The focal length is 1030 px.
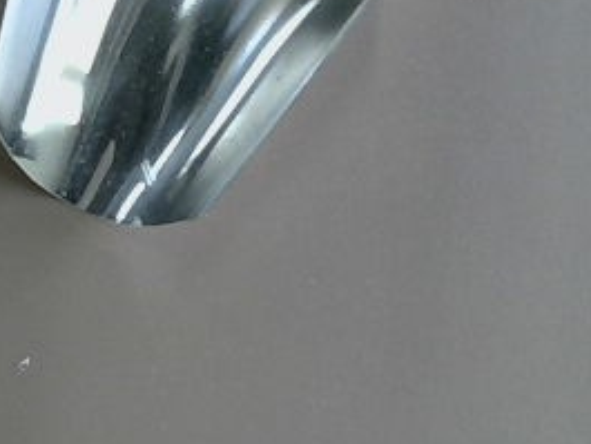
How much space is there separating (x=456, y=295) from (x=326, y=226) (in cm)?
4.2

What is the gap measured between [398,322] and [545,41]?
9.4 centimetres

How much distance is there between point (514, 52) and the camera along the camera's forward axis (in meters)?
0.318

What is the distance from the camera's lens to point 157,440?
0.295m

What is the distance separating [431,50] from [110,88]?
0.098 meters

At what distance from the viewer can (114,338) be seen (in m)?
0.295

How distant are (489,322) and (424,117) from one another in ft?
0.205

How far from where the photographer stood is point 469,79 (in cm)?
31.5

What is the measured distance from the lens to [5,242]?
0.291 m

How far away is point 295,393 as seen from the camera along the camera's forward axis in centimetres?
30.2

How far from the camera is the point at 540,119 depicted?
31.8 centimetres

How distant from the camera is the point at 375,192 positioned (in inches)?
12.16

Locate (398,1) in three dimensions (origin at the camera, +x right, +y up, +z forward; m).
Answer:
(0.030, 0.066, 0.313)

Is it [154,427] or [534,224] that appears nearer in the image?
[154,427]

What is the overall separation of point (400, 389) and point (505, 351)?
32 mm

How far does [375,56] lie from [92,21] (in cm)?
8.6

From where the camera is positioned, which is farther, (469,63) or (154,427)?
(469,63)

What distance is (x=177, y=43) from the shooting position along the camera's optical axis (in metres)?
0.282

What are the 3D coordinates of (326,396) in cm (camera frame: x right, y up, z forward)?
(0.9, -5.0, 30.3)

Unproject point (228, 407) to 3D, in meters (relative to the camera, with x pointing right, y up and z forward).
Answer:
(-0.019, -0.053, 0.299)
